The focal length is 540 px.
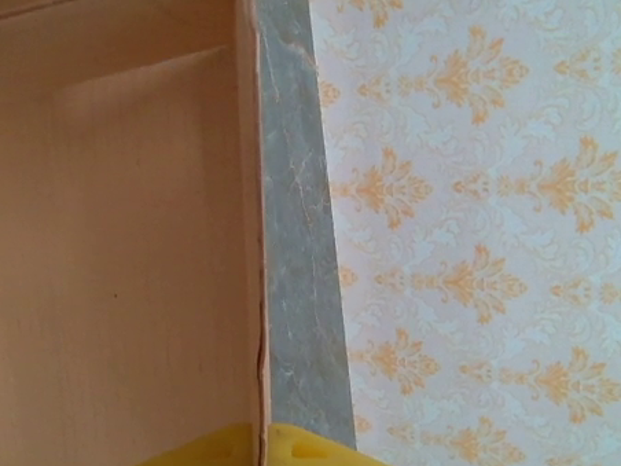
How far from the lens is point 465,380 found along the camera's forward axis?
42.3 cm

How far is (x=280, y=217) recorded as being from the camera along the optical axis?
329 mm

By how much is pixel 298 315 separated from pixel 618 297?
0.206 metres

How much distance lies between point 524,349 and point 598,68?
0.193 meters

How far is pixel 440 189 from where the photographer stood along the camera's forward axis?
1.262ft

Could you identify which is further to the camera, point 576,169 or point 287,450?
point 576,169

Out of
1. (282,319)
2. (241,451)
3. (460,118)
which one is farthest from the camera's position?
(460,118)

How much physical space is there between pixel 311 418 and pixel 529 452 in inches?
7.01

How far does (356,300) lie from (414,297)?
0.048 m

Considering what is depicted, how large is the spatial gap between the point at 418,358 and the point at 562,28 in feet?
0.825

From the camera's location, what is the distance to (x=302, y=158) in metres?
0.353

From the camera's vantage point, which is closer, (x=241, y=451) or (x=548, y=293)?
(x=241, y=451)

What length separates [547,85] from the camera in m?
0.339

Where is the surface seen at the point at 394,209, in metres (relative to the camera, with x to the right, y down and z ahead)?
(0.061, -0.017, 0.403)

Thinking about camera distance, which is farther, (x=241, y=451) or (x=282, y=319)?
(x=282, y=319)

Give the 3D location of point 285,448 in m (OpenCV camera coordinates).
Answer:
(-0.004, 0.032, 0.079)

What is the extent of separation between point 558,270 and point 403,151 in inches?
5.12

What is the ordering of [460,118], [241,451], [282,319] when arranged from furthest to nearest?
[460,118] > [282,319] > [241,451]

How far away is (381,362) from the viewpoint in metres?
0.449

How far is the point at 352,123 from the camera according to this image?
39.5 centimetres

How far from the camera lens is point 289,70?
33.5 cm

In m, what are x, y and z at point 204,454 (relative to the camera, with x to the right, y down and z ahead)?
(-0.016, 0.033, 0.077)

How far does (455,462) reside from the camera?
45.1 cm
